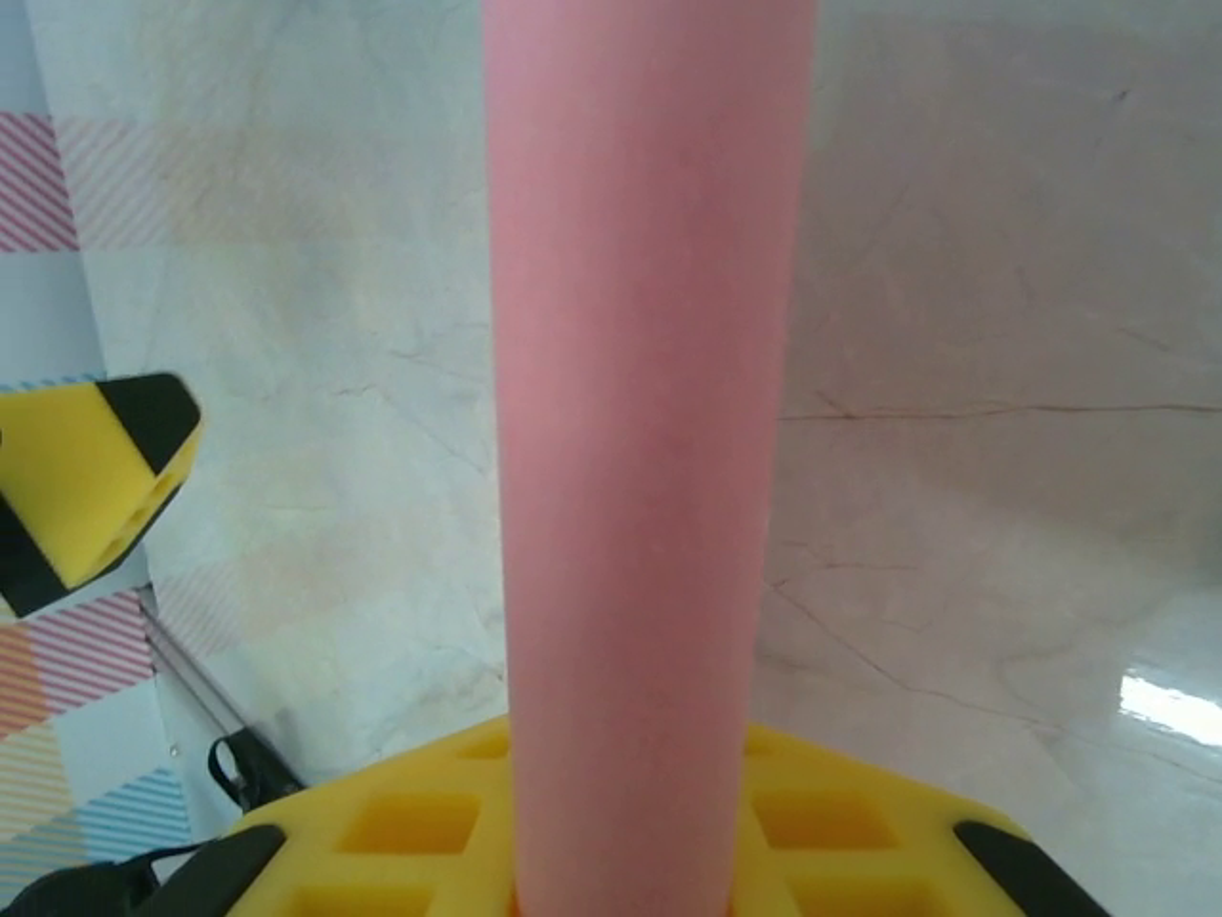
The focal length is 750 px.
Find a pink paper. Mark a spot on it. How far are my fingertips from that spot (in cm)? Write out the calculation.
Where the fingertips would meet: at (614, 744), depth ≈ 9.3 cm
Pink paper: at (646, 119), depth ≈ 3.5 cm
Forward = object depth − fingertip depth = 3.5 − 9.3 = -5.8 cm
Right of the fingertips ≈ 0.1 cm
Down from the fingertips ≈ -5.1 cm
Straight-line distance = √(forward² + right² + down²) = √((-5.8)² + 0.1² + (-5.1)²) = 7.7 cm
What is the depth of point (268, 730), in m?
0.437
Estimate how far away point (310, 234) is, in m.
0.256
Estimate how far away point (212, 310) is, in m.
0.339
